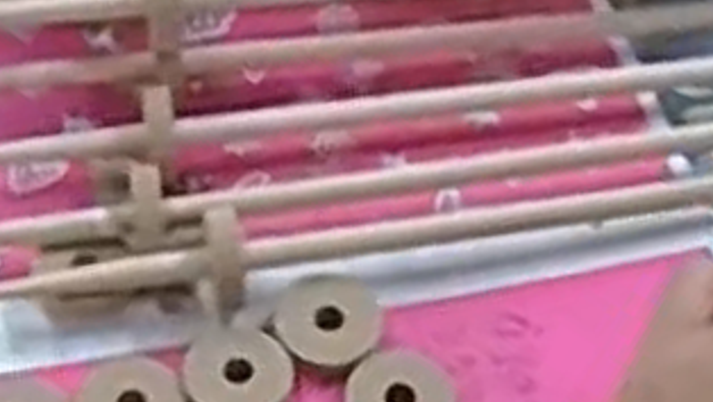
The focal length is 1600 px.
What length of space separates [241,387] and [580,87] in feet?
0.59

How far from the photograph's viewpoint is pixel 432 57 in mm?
603

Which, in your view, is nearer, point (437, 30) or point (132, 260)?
point (132, 260)

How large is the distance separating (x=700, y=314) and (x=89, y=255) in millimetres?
202

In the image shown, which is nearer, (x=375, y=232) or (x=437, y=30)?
(x=375, y=232)

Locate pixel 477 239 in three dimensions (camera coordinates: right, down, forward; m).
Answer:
(0.042, 0.013, 0.556)

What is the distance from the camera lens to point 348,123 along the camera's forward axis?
585 mm

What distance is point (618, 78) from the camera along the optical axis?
0.60 metres

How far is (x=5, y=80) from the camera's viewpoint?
0.58m

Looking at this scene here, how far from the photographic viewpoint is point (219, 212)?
52.7 cm

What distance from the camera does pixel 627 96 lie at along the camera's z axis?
598 mm

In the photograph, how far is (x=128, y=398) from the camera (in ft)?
1.66

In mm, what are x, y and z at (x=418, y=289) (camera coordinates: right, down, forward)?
(21, 30, 545)

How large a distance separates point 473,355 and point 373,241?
5.3cm

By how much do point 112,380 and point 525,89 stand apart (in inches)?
7.58

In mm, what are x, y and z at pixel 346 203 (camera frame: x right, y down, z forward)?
(-4, 1, 556)

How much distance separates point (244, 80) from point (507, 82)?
0.10 m

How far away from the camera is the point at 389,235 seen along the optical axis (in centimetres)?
55.2

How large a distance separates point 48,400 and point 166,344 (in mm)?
43

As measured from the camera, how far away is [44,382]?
1.693 feet

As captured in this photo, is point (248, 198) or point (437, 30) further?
point (437, 30)
